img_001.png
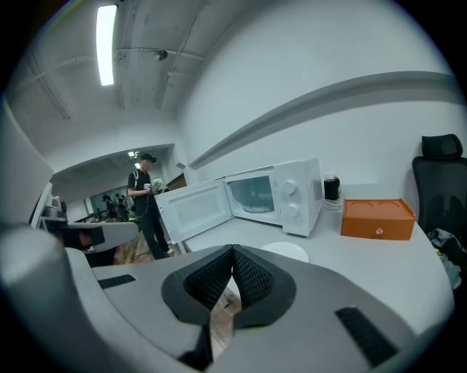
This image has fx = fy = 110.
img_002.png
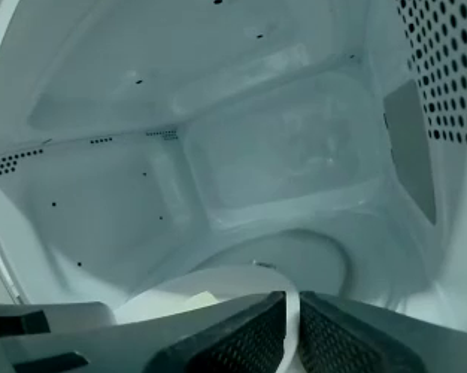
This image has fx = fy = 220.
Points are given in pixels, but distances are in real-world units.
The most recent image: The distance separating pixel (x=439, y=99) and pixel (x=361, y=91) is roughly 205 millimetres.
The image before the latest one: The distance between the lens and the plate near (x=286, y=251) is 282 millimetres.
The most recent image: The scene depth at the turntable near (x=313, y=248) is 205 millimetres.
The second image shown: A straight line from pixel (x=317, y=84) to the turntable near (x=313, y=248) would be 189 millimetres long.
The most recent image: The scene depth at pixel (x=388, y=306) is 103 millimetres.
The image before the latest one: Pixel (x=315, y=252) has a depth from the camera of 246 millimetres.
